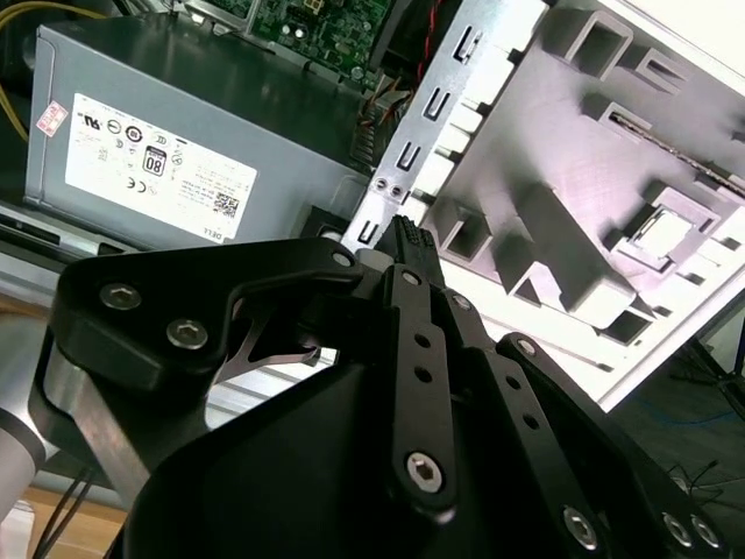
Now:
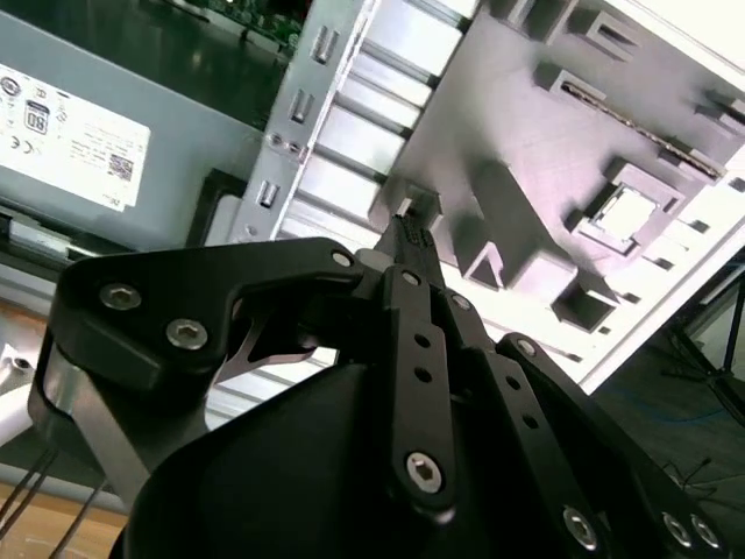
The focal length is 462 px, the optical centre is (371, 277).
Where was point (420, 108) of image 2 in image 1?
[471, 134]
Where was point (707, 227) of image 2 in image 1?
[738, 245]
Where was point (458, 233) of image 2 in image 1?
[500, 251]
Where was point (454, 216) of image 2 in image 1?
[498, 235]
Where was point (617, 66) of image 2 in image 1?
[660, 97]
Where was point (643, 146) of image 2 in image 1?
[681, 170]
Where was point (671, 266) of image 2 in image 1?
[702, 281]
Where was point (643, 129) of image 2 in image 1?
[684, 156]
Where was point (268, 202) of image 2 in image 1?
[366, 238]
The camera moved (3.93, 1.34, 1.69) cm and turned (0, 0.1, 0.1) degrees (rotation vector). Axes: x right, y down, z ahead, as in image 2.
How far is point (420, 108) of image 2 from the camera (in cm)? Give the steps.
In image 1: (471, 134)
Lens distortion: small
Without the rotation = (471, 134) rotated by (0, -0.1, -0.1) degrees = (470, 134)
Parallax in x = 470 − 420 = 50 px
Pixels from centre = 470 − 371 = 99 px
Depth = (focal length × move right − pixels from centre × move ahead) ÷ parallax = (462 × 3.93 − 99 × 1.69) ÷ 50 = (1815.66 − 167.31) ÷ 50 = 1648.35 ÷ 50 = 33.0 cm
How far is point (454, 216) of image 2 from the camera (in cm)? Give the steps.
In image 1: (498, 235)
Lens distortion: small
Without the rotation = (498, 235) rotated by (0, -0.1, -0.1) degrees = (497, 235)
Parallax in x = 497 − 454 = 43 px
Pixels from centre = 497 − 371 = 126 px
Depth = (focal length × move right − pixels from centre × move ahead) ÷ parallax = (462 × 3.93 − 126 × 1.69) ÷ 43 = (1815.66 − 212.94) ÷ 43 = 1602.72 ÷ 43 = 37.3 cm
